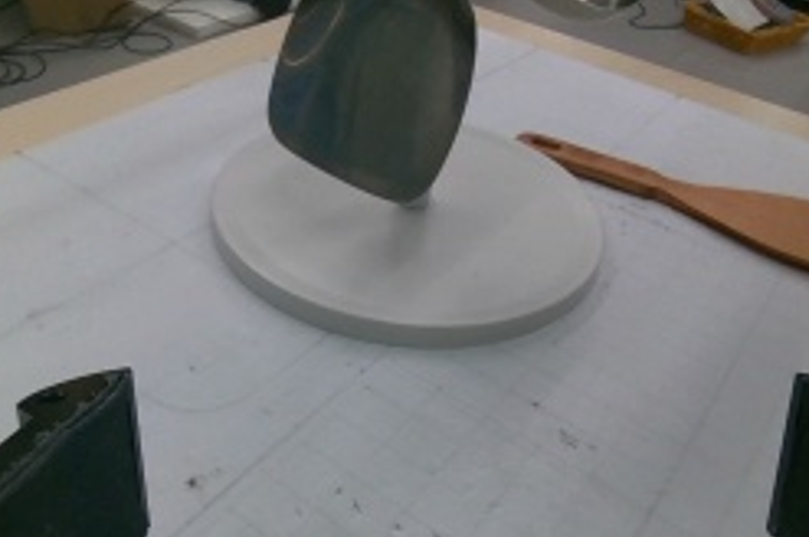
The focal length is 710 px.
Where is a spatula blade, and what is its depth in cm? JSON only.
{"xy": [375, 80], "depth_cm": 27.9}
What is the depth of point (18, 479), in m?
0.067
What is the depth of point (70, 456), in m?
0.076
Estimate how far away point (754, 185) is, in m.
0.457
